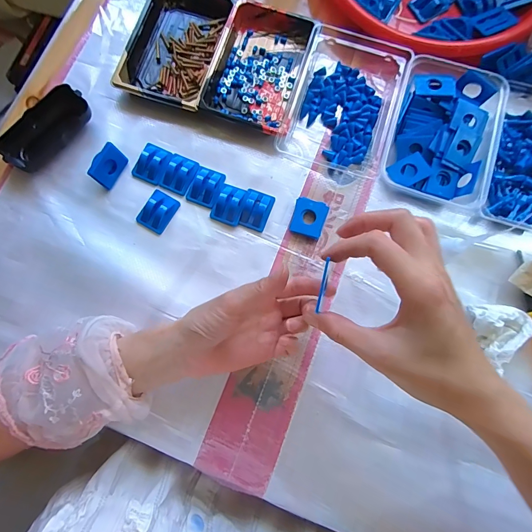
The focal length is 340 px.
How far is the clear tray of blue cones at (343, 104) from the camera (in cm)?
40.3
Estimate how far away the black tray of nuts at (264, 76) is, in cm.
41.2
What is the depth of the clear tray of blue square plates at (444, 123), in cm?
38.6
